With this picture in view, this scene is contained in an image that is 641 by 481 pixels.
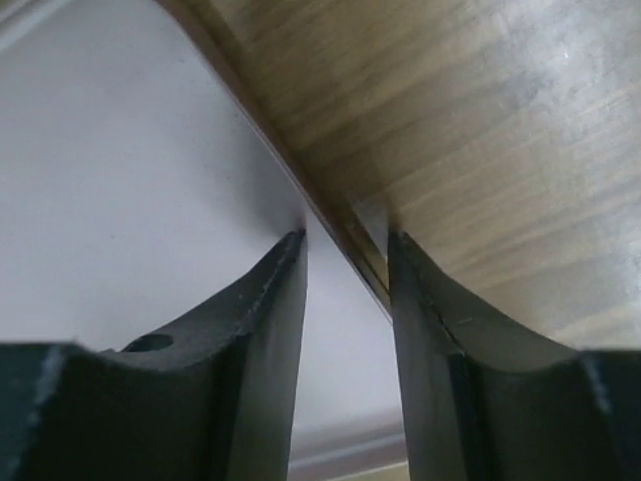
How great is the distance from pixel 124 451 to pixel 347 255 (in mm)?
106

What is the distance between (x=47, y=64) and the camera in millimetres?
123

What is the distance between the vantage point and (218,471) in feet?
0.216

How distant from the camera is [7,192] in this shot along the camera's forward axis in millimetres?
144

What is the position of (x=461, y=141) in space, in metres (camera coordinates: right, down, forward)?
(0.035, -0.024, 0.125)

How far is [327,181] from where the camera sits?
135mm

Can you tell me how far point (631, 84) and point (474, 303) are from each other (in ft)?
0.220

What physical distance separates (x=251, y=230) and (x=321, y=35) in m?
0.056

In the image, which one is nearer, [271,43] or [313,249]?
[271,43]

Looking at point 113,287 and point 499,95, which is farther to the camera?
point 113,287

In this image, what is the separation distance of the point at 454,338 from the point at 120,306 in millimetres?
119

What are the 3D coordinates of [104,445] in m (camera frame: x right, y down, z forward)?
(-0.017, 0.016, 0.041)

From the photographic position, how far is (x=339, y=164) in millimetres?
132

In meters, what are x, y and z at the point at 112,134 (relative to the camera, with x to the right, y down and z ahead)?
(-0.053, -0.027, 0.132)

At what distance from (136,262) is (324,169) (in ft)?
0.208

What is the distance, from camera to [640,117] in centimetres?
11.8

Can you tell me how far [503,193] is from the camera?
13.2cm

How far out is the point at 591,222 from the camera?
134 mm

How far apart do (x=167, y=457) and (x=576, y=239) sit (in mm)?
122

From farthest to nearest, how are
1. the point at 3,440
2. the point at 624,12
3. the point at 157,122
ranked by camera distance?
the point at 157,122
the point at 624,12
the point at 3,440

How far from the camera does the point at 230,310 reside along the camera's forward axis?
0.094 meters

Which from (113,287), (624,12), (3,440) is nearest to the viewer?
(3,440)

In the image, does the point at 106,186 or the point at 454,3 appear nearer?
the point at 454,3
